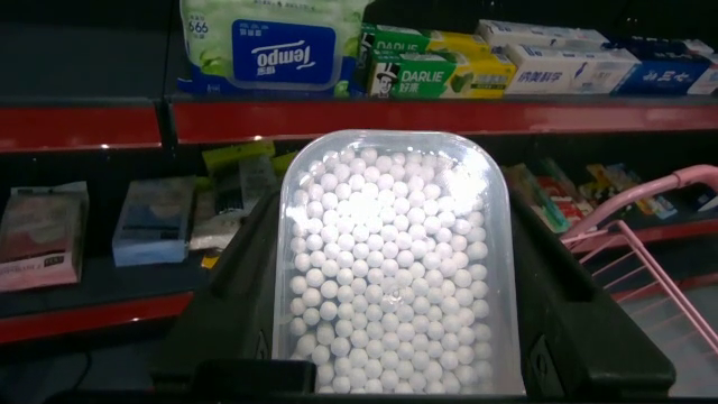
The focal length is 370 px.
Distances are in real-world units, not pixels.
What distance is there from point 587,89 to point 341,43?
0.386m

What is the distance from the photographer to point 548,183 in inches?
39.69

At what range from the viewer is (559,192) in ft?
3.271

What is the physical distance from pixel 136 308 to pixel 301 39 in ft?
1.858

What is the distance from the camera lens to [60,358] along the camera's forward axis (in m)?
0.887

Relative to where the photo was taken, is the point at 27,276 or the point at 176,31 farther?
the point at 27,276

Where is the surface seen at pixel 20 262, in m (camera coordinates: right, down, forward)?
(-0.545, 0.099, 0.608)

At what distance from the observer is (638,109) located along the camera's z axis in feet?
1.808

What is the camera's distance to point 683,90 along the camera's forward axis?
597 millimetres

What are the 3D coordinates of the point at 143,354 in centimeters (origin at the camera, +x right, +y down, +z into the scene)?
(-52.8, 38.3, 92.8)

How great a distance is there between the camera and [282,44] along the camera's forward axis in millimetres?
343

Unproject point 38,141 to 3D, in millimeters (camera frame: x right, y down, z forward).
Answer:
(-294, -56, 346)

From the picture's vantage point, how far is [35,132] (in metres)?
0.342

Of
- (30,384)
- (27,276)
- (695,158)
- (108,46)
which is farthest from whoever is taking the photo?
(695,158)

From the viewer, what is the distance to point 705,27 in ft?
3.008

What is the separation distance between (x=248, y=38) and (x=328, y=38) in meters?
0.073

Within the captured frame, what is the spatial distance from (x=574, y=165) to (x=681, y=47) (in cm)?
53.8

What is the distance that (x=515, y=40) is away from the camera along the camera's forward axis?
50.3 cm

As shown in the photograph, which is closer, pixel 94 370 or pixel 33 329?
pixel 33 329

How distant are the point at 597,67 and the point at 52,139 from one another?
25.60 inches

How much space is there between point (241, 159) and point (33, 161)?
389 mm

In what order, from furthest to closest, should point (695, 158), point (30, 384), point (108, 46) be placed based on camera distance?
point (695, 158) → point (30, 384) → point (108, 46)

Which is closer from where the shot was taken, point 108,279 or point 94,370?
point 108,279
